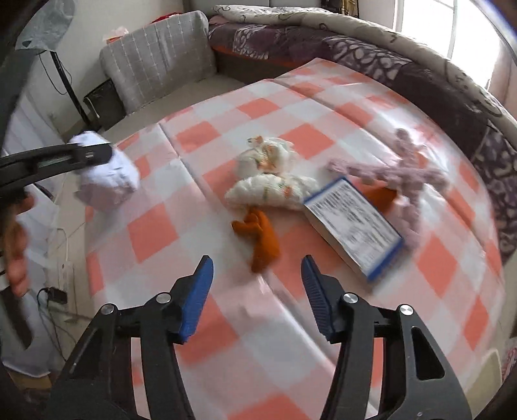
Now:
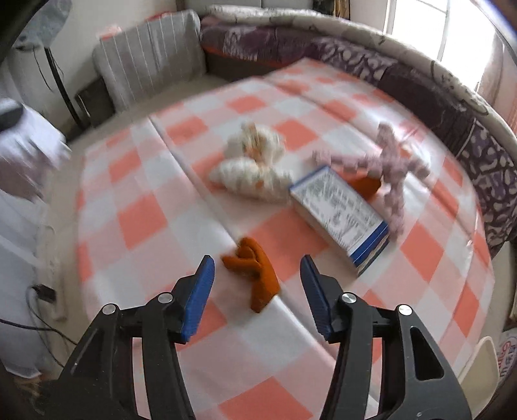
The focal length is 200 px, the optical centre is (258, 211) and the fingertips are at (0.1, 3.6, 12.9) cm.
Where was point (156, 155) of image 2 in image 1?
[166, 163]
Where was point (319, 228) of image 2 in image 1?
[334, 245]
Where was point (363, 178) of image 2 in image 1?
[380, 190]
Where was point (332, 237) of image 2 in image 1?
[348, 254]
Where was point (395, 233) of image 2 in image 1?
[411, 248]
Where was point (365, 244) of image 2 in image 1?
[380, 260]
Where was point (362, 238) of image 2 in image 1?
[377, 255]
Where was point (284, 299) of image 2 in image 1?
[293, 312]
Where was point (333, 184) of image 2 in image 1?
[349, 198]
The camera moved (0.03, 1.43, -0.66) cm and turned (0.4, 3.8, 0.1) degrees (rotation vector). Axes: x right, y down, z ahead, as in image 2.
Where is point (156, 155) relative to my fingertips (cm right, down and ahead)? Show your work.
Same point in image 1: (166, 163)
Lens distortion: too large to triangulate
Depth ≈ 24.4 cm
Right of the camera ≈ -14.2 cm
Down from the camera ≈ -7.8 cm
Offset = (right, down, depth) - fingertips = (-14.2, -7.8, 24.4) - (0.1, 3.6, 12.9) = (-14.3, -11.4, 11.5) cm
Would closing now pinch that exact spot? no
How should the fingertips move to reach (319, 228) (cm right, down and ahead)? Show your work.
Same point in image 1: (334, 245)
Lens distortion: small
With the camera's turn undone = (334, 245) rotated by (-0.4, -3.8, -0.1) degrees = (319, 246)
Shift in y = 246 - 228 = 18 px
Pixels from centre = 246 - 211 = 35 px
Depth = (focal length · move down - pixels from centre · move ahead) / shift = (200 · 1.43 - 35 · (-0.66)) / 18 = (286 - (-23.1)) / 18 = 309.1 / 18 = 17.2 cm
Right of the camera ≈ 5.4 cm
Down from the camera ≈ 1.5 cm
Offset = (right, down, depth) - fingertips = (5.4, 1.5, 17.2) - (0.1, 3.6, 12.9) = (5.3, -2.1, 4.3) cm
Would closing now pinch that exact spot? no
